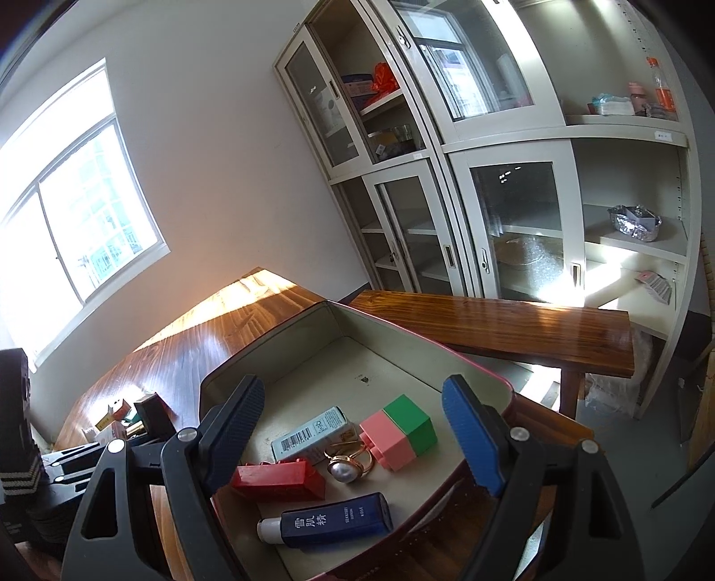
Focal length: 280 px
Need depth of the red brick at (279, 481) from the camera. In cm, please. Leave out the unit.

15.3

Tell me how far into the scene point (478, 440) sits, measured from the camera. In cm, please. Leave out the unit.

7.3

Less than 10 cm between the lens and point (412, 425)? Write 1 for yes and 0 for no.

0

How far is point (451, 260) from me, looking through this camera (cm)? Leave out the unit.

107.4

Which is nearest the camera out of point (554, 183) and point (262, 494)?

point (262, 494)

Along the viewing direction, how far away is point (415, 272) (cm)? Leave out the unit.

139.2

does point (232, 422) exceed 4 cm in distance from the camera
Write 1 for yes and 0 for no.

1

